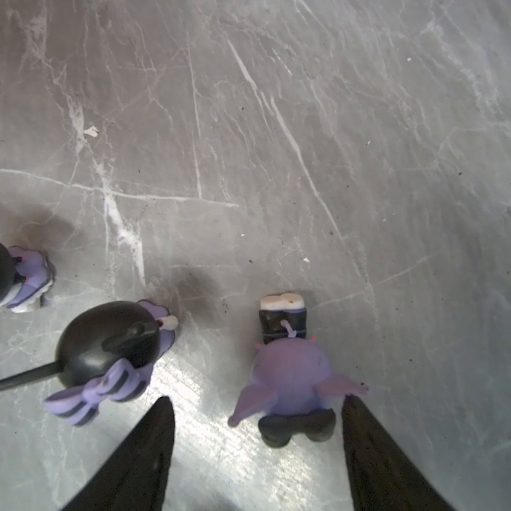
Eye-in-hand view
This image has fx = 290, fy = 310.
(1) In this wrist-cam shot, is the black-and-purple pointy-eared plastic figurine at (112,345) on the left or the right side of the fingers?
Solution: left
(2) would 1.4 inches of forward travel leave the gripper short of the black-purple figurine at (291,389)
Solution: no
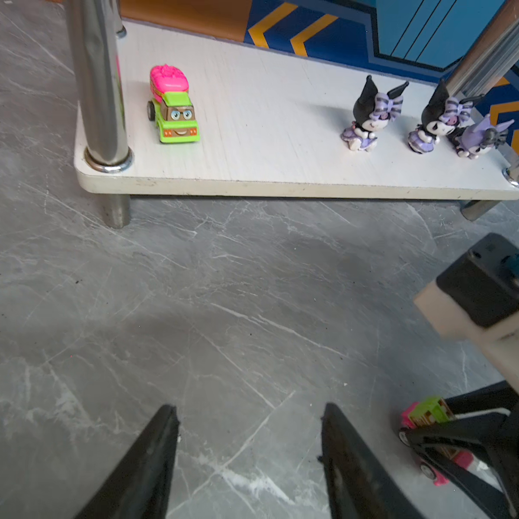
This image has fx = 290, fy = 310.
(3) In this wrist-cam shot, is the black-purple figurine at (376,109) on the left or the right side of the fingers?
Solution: right
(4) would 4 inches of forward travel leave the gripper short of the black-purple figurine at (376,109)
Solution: yes
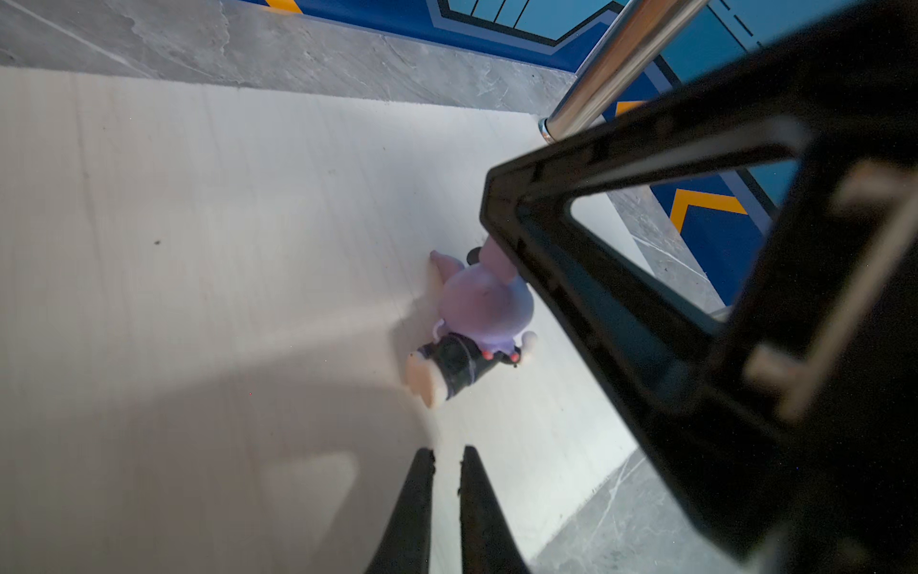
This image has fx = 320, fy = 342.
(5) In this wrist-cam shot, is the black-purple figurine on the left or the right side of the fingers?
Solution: right
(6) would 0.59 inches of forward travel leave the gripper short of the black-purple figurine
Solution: yes
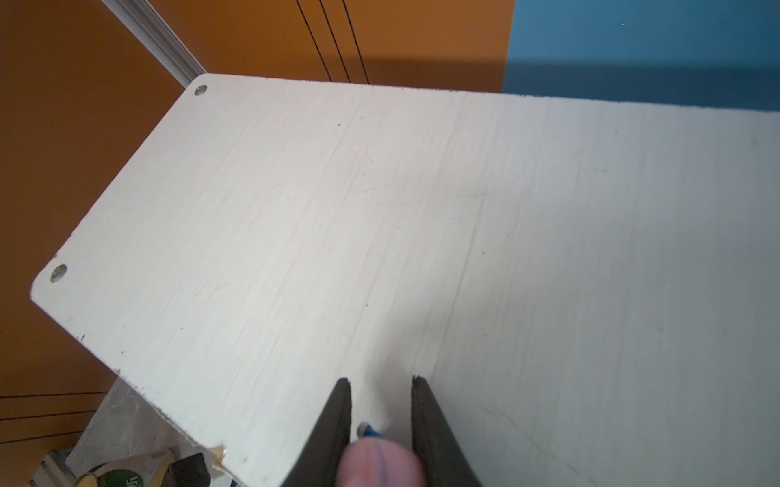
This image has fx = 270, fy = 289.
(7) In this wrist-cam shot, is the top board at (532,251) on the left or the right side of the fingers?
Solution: right
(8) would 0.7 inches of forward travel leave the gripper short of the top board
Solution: yes
